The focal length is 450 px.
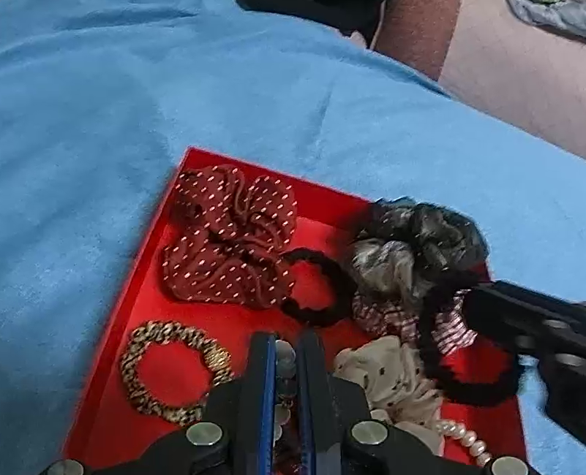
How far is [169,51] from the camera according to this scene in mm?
454

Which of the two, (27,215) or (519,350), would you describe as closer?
(519,350)

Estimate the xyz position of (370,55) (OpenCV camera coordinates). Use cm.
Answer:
(10.9, -25.5, 58.8)

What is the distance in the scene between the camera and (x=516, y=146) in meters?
0.568

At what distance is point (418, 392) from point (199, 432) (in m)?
0.184

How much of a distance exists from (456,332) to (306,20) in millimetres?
523

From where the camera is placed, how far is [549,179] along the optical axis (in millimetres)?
532

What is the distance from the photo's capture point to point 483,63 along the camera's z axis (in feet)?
2.006

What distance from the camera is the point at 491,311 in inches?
6.38

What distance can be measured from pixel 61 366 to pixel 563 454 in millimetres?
327

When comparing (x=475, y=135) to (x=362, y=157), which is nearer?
(x=362, y=157)

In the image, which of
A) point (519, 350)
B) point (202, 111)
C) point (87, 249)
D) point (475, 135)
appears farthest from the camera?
point (475, 135)

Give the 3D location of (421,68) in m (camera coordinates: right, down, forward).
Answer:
(0.198, -0.259, 0.637)

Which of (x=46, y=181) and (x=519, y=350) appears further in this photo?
(x=46, y=181)

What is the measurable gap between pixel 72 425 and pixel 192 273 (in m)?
0.110

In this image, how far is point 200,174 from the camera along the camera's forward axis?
0.903 feet

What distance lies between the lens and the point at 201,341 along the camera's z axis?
23.2 centimetres

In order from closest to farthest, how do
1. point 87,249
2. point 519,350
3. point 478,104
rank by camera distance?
point 519,350 → point 87,249 → point 478,104

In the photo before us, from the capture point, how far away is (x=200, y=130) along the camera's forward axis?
37.4cm

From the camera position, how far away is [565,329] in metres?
0.128

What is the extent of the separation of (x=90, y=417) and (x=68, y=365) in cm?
3.9

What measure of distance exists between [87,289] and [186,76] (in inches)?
10.60

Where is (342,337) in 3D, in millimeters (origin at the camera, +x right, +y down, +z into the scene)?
(30, 62, 273)
